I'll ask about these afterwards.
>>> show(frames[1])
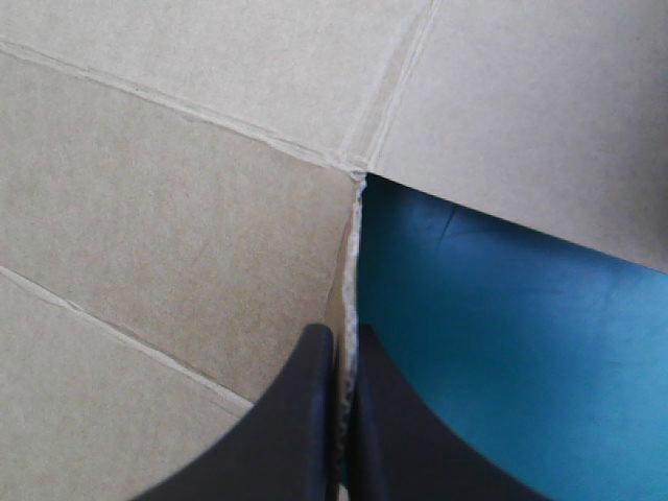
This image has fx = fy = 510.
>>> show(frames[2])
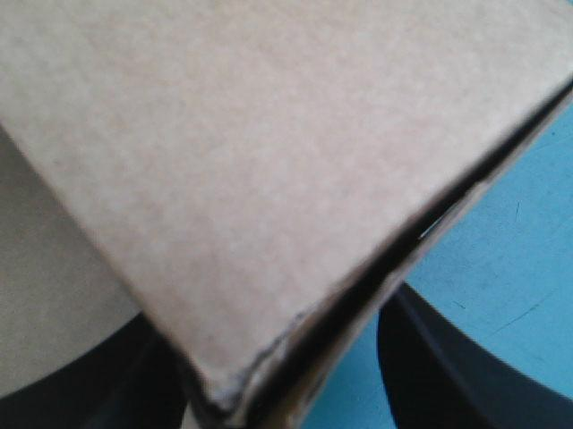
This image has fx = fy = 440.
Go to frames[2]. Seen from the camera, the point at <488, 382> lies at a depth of 7 centimetres.
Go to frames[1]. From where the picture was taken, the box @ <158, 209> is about 23 centimetres away.
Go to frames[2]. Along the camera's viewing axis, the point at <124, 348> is 8 centimetres out.
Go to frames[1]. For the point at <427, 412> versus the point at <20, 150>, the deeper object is the point at <20, 150>.
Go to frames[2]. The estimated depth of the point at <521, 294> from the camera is 24 centimetres.
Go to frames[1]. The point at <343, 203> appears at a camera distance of 20 centimetres.
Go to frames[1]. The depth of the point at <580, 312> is 18 centimetres.
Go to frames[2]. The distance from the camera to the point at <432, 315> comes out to 10 centimetres.
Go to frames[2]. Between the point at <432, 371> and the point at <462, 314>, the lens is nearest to the point at <432, 371>.
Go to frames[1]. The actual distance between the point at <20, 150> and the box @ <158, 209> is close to 8 centimetres.
